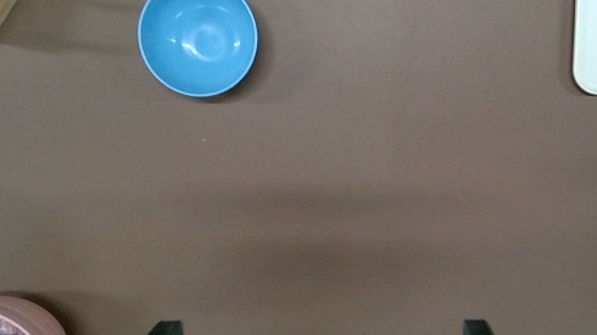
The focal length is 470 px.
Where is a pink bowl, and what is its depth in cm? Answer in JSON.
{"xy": [22, 313], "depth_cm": 55.6}
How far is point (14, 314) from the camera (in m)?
0.544
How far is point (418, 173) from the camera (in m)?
0.612
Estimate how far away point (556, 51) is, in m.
0.594
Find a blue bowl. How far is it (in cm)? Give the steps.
Pixel: (197, 35)
Endpoints: (138, 36), (257, 36)
Apparent size = 257 - 138 = 119 px
True size ≈ 13.3 cm
Distance from the camera = focal length · true size / apparent size = 470 · 13.3 / 119 = 52.5 cm
